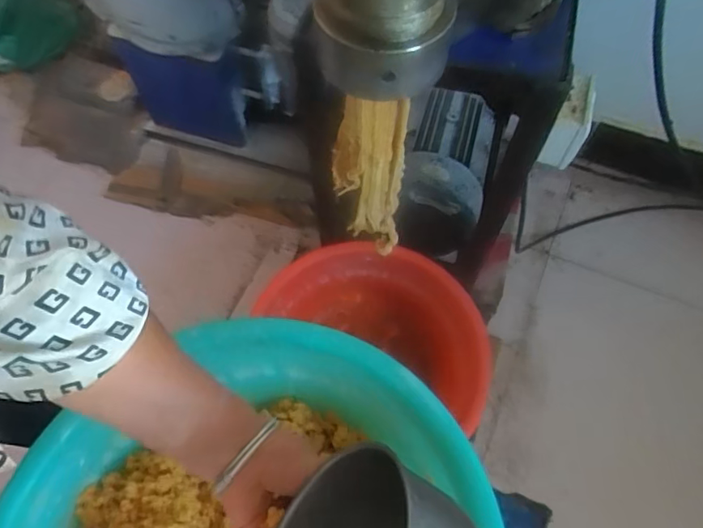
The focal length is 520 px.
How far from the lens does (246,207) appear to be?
4.414ft

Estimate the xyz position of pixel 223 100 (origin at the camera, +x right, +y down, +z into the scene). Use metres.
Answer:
(-0.313, -0.403, 1.282)

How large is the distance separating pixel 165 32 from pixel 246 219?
461 millimetres

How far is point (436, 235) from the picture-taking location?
1.080 meters

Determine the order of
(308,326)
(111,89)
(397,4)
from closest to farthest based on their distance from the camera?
(397,4) → (308,326) → (111,89)

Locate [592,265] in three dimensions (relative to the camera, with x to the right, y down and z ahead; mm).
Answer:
(589, 3, 1277)

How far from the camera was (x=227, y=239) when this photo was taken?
1313 mm

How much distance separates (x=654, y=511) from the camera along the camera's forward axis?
3.678 feet

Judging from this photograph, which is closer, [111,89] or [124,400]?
[124,400]

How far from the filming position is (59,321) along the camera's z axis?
1.001 ft

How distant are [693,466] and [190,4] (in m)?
1.413

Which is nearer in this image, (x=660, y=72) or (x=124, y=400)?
(x=124, y=400)

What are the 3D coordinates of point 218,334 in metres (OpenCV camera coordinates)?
(-0.132, 0.070, 0.519)

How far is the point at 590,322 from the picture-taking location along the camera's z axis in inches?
48.48

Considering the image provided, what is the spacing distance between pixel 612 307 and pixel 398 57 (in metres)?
1.073

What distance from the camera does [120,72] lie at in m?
1.509

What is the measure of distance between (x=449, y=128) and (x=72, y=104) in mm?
1116

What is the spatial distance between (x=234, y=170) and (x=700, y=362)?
122.8 cm

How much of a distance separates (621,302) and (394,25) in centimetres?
110.4

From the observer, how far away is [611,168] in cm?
132.9

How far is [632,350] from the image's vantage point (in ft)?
3.962

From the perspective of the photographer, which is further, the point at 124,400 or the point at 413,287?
the point at 413,287

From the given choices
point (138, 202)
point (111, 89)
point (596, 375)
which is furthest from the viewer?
point (111, 89)
